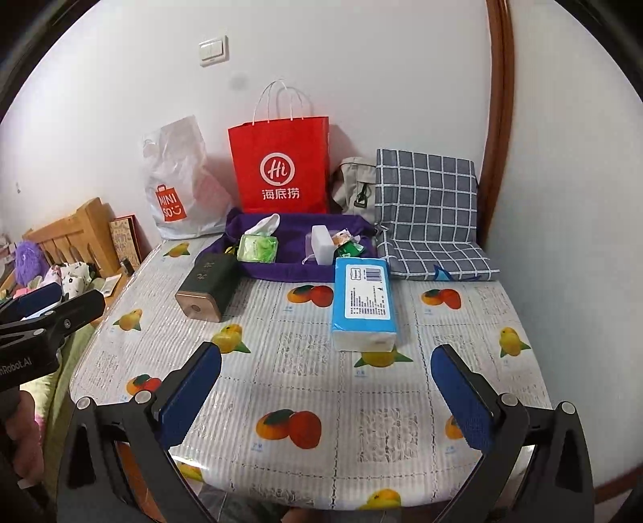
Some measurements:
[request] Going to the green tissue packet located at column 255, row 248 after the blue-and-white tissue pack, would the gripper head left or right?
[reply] left
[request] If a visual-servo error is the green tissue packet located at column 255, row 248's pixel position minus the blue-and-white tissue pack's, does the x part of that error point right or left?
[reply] left
